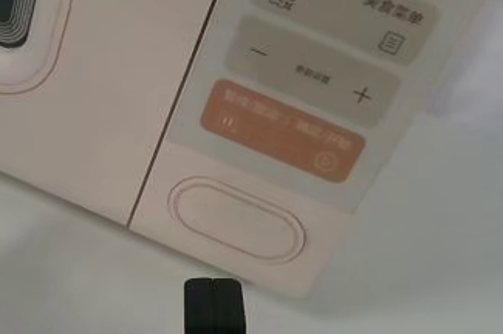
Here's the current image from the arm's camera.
Prompt: How much does the wide blank pill-shaped button measure along its longest side? No need to be exact. Tell me briefly.
Response: 58 millimeters.

Prompt: Guess the length of the orange key. No need to be exact. Tell me briefly.
Response: About 59 millimeters.

Prompt: Distance from the orange key at (x=284, y=133) to the wide blank pill-shaped button at (x=237, y=218)? No need to be exact. Tell me briefly.
Response: Close to 45 millimeters.

